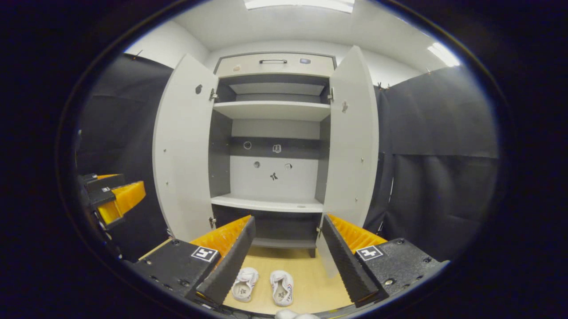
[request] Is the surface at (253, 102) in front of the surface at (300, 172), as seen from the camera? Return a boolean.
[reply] True
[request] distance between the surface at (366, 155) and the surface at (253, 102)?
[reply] 44.5cm.
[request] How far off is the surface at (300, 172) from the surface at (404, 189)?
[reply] 92.2cm.
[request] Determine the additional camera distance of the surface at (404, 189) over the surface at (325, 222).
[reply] 69.8cm.
